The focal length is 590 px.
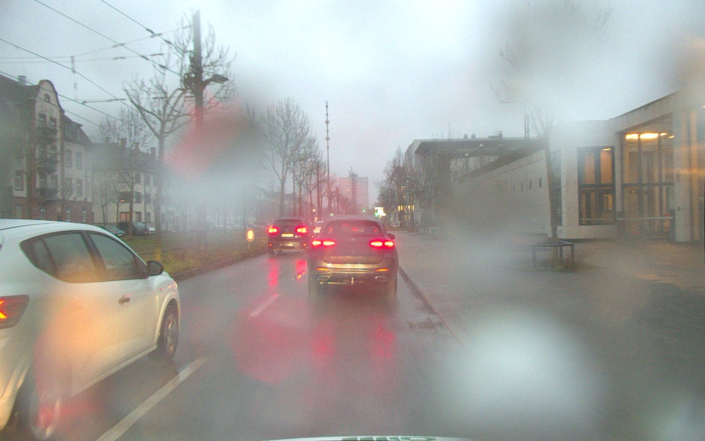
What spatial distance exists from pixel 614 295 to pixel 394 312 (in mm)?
3956

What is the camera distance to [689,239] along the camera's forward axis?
73.5 ft

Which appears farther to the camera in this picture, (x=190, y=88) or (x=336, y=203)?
(x=190, y=88)

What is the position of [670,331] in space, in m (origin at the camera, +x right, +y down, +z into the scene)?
(3.88, 1.36, 7.37)

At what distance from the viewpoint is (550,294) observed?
11115 millimetres

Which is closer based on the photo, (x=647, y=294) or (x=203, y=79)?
(x=647, y=294)

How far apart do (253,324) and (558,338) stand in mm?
4293

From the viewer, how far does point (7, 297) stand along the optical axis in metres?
3.50

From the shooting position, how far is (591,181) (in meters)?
28.5

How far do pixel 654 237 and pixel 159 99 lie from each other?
2279 cm

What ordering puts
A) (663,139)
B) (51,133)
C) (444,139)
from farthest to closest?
(444,139) > (663,139) > (51,133)

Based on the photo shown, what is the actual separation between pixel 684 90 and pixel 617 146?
20.8 ft

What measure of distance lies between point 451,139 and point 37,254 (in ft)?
135

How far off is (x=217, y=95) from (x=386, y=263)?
31.8 ft

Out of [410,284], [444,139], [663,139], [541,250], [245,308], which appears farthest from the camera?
[444,139]

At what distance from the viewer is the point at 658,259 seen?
16762 millimetres

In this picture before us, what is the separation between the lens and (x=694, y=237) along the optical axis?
2252 cm

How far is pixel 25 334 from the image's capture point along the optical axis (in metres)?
3.63

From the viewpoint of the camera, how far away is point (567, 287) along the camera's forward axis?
39.9 ft

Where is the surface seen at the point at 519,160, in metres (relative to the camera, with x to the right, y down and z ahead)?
(12.54, -4.18, 46.04)

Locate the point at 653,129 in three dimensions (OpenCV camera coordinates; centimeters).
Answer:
(1418, -398, 2844)

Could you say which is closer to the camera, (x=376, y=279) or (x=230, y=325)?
(x=230, y=325)

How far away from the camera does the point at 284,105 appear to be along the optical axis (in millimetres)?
43711
